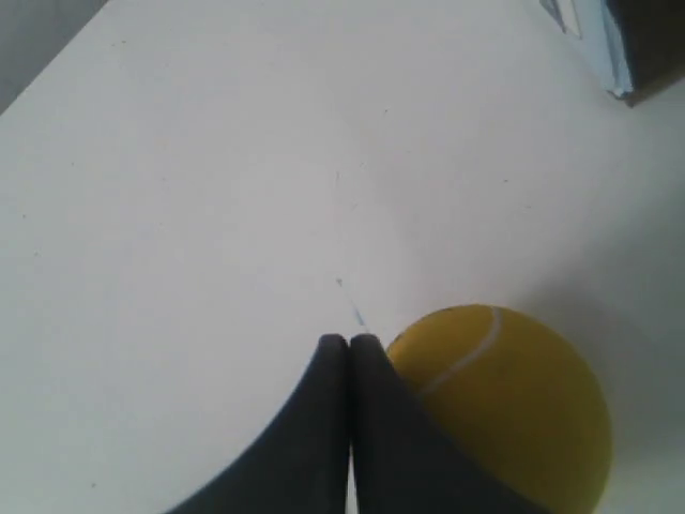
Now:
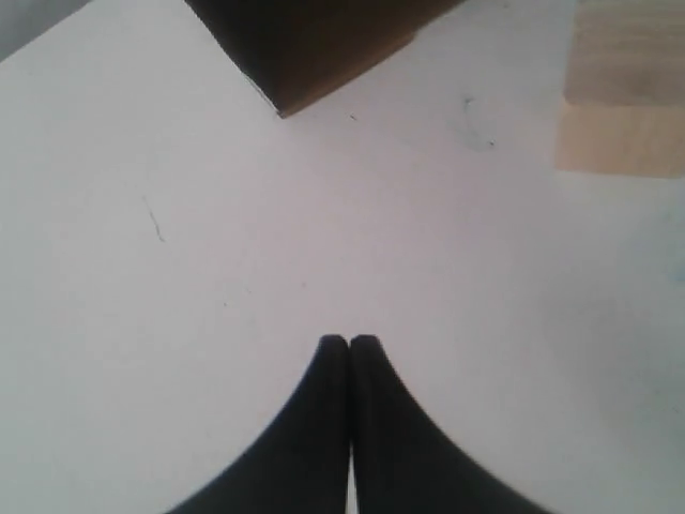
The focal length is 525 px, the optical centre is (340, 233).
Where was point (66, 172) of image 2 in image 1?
[186, 230]
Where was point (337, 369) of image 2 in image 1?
on the gripper
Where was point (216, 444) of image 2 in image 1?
out of view
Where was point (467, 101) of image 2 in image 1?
out of view
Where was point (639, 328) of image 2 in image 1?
out of view
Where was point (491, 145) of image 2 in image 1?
out of view
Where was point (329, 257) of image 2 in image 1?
out of view
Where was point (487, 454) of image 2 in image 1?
out of view
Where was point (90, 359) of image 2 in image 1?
out of view
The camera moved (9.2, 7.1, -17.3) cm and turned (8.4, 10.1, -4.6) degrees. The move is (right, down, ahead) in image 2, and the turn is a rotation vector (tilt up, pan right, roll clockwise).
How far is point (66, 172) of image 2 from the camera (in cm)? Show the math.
In image 1: (186, 230)
Lens distortion: small
Without the rotation = (186, 230) rotated by (-8.4, -10.1, 4.6) degrees = (75, 293)
Shift in y = 293 - 172 = 121 px
Pixels from centre = 293 - 233 = 60 px
Depth = (focal length · move down - pixels from centre · move ahead) / shift = (525 · 7.1 - 60 · (-17.3)) / 121 = (3727.5 - (-1038)) / 121 = 4765.5 / 121 = 39.4 cm
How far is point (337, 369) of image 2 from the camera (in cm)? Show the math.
In image 1: it moves with the camera, so can't triangulate
Depth ≈ 9.7 cm
